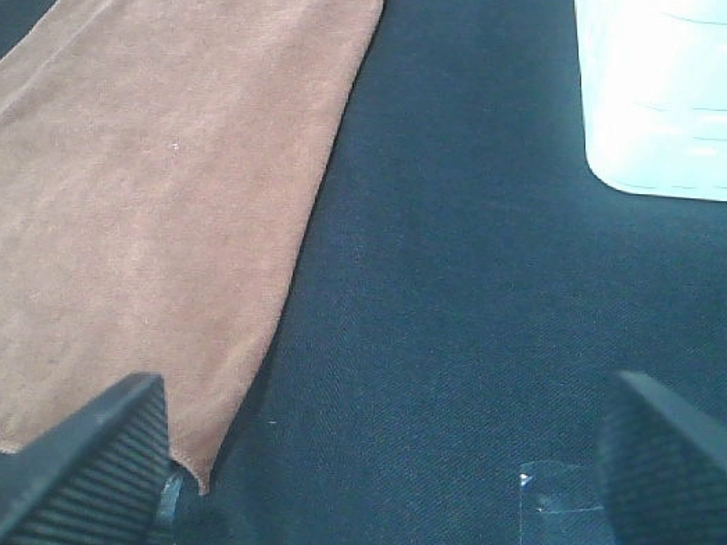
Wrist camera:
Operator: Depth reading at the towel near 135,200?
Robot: Depth: 47.4 centimeters.
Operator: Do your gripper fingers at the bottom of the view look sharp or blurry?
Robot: Blurry
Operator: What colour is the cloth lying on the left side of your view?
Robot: Brown
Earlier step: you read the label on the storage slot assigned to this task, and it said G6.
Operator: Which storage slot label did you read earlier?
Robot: G6
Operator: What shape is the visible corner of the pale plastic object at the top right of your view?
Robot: Rounded
